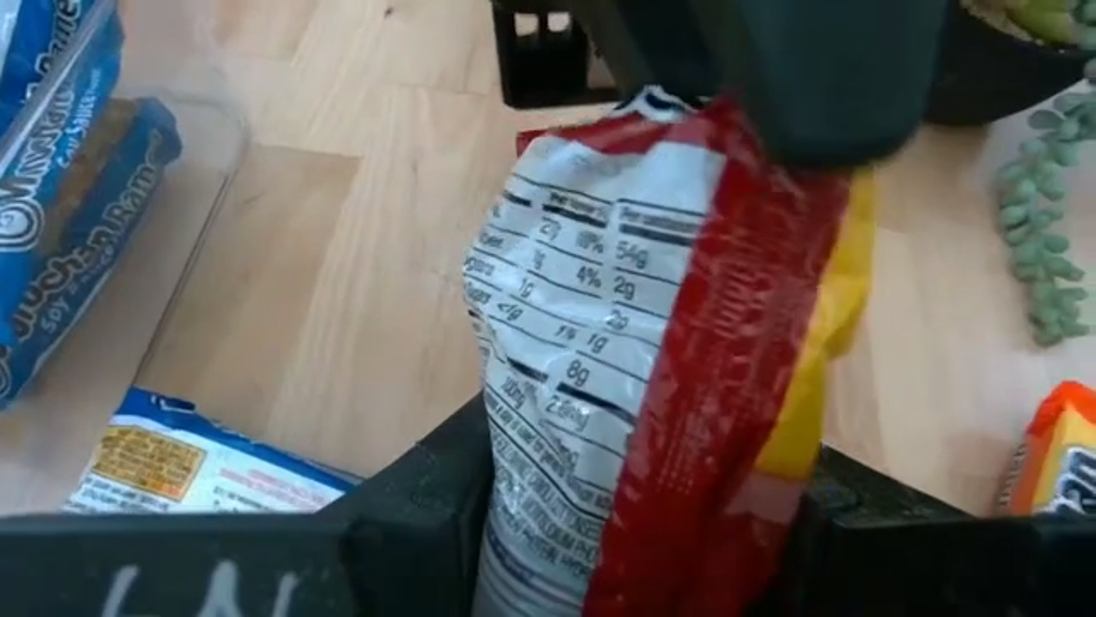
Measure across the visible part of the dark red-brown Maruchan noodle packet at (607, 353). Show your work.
Real size ≈ 4.0 cm
Edge pixels: (482, 353), (836, 353)
Size in the image = 836 - 482 = 354 px
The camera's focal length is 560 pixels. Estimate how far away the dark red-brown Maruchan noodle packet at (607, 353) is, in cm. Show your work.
Depth = focal length * real size / size in the image = 560 * 4.0 / 354 = 6.3 cm
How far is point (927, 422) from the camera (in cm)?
19.6
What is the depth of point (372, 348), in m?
0.197
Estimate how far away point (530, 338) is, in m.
0.064
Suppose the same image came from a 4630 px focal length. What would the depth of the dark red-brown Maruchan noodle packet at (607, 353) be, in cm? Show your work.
Depth = focal length * real size / size in the image = 4630 * 4.0 / 354 = 52.3 cm
